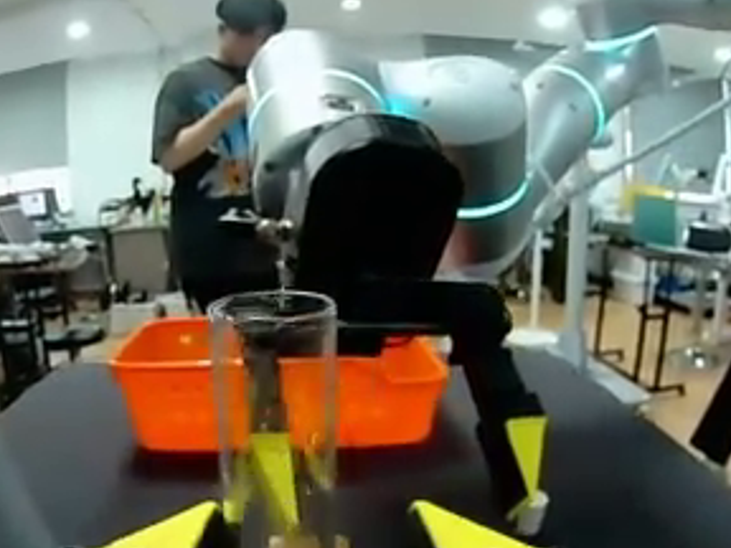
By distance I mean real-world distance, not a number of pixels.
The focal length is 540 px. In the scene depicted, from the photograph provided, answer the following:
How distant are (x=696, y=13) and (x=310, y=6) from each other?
13.967 ft

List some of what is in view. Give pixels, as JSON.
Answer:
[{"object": "clear test tube", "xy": [277, 397]}]

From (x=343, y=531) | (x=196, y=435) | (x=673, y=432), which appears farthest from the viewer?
(x=673, y=432)

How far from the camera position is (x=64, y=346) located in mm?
2160

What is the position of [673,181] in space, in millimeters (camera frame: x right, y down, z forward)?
(3394, -1048, 5175)

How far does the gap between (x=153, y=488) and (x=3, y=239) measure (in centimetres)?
218.0

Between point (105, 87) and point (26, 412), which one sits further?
point (105, 87)

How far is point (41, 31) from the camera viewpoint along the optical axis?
3.678 metres

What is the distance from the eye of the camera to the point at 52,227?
186.57 inches

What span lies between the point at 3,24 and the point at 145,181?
7.213ft

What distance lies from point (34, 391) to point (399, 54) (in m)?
5.348

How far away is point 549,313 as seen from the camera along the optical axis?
413.0cm

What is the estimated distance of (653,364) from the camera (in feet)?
9.301

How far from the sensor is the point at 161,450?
0.437 meters

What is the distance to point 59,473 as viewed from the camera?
382 mm

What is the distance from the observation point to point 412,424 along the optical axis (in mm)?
456

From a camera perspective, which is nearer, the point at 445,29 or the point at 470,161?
the point at 470,161

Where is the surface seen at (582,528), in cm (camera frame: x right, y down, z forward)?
(15.6, 17.4, 32.6)
